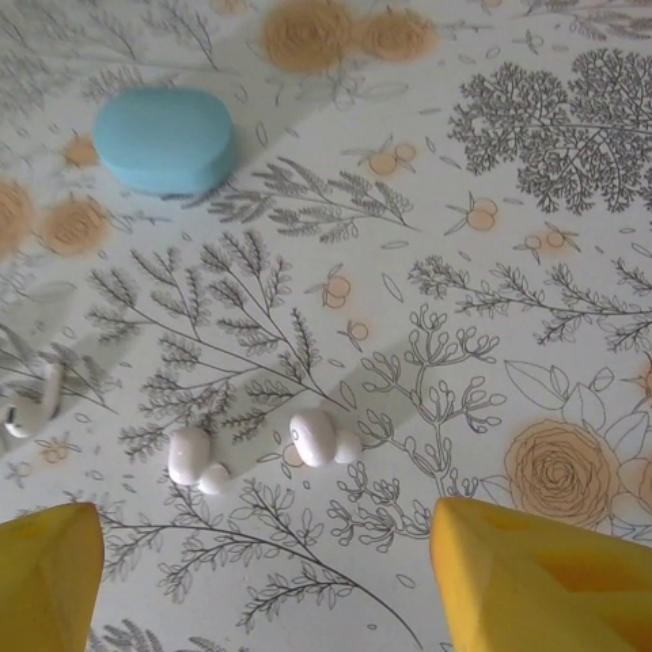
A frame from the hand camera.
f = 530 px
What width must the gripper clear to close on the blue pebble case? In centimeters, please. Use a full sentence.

The physical width of the blue pebble case comes out to 5.9 centimeters.

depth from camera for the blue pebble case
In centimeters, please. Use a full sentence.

The estimated depth of the blue pebble case from the camera is 21.5 centimeters.

